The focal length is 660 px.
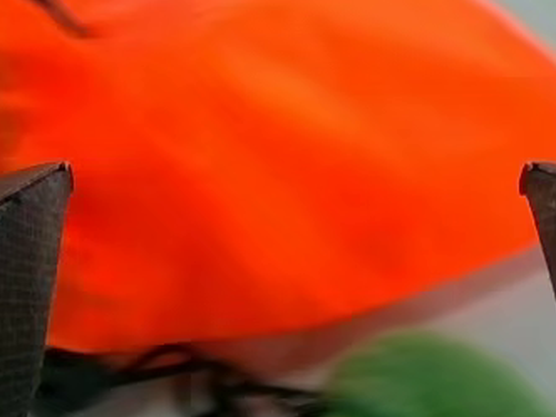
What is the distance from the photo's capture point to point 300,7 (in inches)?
8.67

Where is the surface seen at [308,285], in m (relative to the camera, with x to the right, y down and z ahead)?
(0.007, 0.018, 0.158)

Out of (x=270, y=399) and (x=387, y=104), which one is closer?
(x=270, y=399)

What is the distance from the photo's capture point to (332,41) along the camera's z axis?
21.3 cm

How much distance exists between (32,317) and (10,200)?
15mm

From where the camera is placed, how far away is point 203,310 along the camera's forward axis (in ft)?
0.500

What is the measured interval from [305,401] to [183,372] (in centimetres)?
2.8

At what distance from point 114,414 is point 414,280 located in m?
0.077

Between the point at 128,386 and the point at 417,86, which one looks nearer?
the point at 128,386

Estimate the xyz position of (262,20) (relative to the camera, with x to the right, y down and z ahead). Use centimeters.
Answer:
(-0.5, -6.1, 21.1)

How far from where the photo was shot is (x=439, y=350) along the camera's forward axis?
0.476ft

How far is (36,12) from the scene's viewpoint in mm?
170

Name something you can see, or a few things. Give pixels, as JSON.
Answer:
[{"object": "pouch", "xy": [278, 149]}]

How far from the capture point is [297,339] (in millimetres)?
161

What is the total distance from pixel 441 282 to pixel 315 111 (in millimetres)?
57

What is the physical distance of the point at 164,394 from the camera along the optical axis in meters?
0.148

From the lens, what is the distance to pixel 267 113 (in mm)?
179
